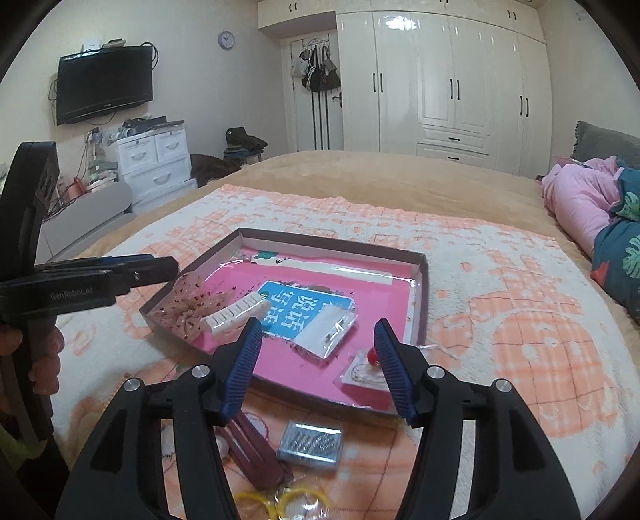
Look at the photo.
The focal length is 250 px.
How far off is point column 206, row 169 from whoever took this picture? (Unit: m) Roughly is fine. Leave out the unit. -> 1.56
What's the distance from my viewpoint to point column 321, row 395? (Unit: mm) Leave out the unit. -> 193
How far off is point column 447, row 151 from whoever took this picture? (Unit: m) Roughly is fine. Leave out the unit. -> 2.06
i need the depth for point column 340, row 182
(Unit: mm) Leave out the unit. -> 779
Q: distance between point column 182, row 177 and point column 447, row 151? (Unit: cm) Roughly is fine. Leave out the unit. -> 239
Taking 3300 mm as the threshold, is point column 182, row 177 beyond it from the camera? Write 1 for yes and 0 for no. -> 0
